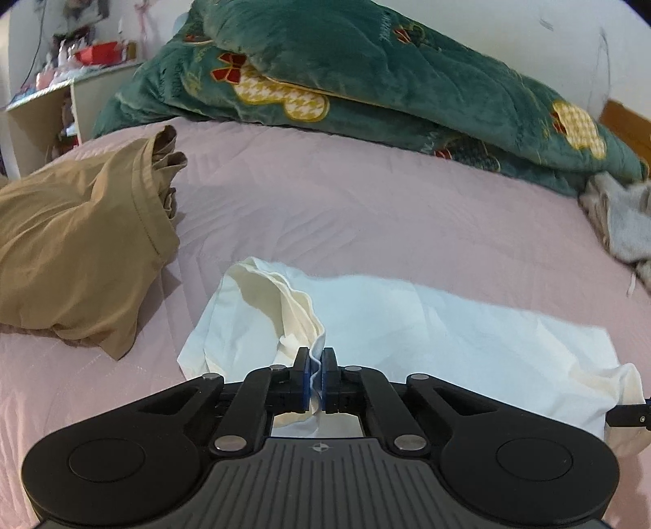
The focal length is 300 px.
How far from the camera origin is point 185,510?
38 millimetres

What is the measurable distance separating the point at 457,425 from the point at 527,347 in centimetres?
22.2

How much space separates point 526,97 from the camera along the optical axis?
0.530 m

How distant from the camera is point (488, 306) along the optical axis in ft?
0.849

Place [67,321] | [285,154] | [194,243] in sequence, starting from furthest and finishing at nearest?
[285,154] → [194,243] → [67,321]

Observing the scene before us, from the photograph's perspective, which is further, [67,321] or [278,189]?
[278,189]

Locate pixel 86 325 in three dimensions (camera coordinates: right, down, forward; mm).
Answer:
(-158, 30, 158)

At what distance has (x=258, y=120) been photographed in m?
0.574

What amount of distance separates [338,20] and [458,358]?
65.2 cm

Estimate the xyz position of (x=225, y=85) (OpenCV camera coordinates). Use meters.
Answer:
(-0.203, -0.410, 0.522)

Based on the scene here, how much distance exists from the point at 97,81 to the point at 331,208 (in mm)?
1148

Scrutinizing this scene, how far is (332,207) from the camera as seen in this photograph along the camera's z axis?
36.0 centimetres

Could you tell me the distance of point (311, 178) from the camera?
41.7cm

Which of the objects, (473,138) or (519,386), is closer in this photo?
(519,386)

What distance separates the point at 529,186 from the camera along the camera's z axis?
0.599 metres

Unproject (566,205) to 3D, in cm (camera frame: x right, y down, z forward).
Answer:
(62.5, -19.3, 57.6)

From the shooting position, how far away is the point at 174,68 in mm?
514

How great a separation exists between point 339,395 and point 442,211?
0.374 meters

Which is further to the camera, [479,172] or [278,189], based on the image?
[479,172]

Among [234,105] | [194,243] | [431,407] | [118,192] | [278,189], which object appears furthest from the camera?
[234,105]

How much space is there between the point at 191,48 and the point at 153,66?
116 mm

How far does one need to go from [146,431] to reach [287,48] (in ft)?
2.000

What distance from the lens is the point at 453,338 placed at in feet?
0.714
